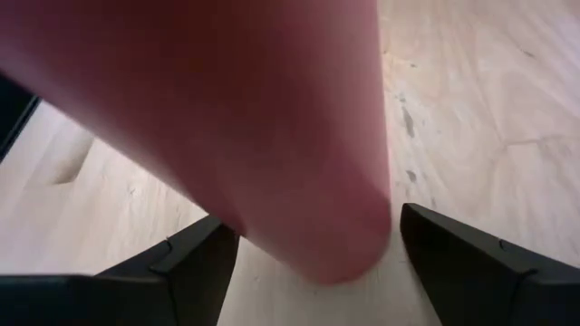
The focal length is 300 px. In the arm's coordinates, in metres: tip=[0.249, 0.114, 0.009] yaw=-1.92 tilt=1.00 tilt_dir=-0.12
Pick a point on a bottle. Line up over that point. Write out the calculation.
Bottle: at (263, 127)
Spot straight below the gripper: (330, 230)
Gap right in the picture: about 0.008 m (measured parallel to the ground, though from here the point appears left of the landing spot)
Gap up in the picture: about -0.015 m (measured parallel to the ground, though from here the point appears above the landing spot)
Picture right, in the arm's axes = (cos(yaw), sin(yaw)) = (cos(-1.92), sin(-1.92)) = (-0.342, -0.940)
Picture up, in the arm's axes = (-sin(yaw), cos(yaw)) = (0.940, -0.342)
Move = gap right * picture right + gap up * picture up = 0.008 * (-0.342, -0.940) + (-0.015) * (0.940, -0.342) = (-0.017, -0.002) m
Goal = tip + move = (0.249, 0.114) + (-0.017, -0.002) = (0.232, 0.112) m
Distance to move = sqrt((-0.017)^2 + (-0.002)^2) = 0.017 m
Lined up to begin with (within 0.02 m)? 0.017 < 0.02, so yes
